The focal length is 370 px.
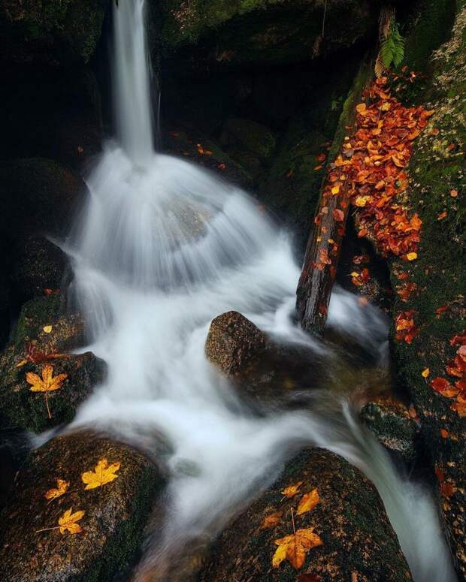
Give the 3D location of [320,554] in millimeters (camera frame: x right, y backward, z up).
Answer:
(475, -1982, -1433)

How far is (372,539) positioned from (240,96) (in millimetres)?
7961

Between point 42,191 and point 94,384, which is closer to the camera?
point 94,384

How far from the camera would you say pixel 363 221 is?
5.05 metres

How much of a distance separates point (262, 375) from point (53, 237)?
3.82 m

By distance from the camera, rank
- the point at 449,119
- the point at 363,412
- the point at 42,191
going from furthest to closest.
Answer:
the point at 42,191 → the point at 449,119 → the point at 363,412

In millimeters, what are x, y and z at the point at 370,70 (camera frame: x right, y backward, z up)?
(2354, -6230, 3771)

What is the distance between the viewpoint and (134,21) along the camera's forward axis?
655 centimetres

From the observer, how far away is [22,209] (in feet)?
17.7

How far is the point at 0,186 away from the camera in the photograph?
5355 millimetres

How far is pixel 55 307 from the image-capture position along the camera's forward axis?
4637 mm

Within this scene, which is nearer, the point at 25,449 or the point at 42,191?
the point at 25,449

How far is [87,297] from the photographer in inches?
200

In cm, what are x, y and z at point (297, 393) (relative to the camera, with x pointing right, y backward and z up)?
(71, -403, -114)

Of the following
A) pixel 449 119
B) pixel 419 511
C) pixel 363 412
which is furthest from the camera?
pixel 449 119

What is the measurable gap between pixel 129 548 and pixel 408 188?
4759mm

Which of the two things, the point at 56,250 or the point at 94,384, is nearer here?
the point at 94,384

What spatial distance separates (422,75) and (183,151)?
4489 mm

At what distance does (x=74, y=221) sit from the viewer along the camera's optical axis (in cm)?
593

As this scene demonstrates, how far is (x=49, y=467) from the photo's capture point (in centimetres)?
284

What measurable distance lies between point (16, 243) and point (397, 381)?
5.18 meters

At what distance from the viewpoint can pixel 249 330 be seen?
14.4 ft

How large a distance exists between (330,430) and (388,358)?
4.08ft
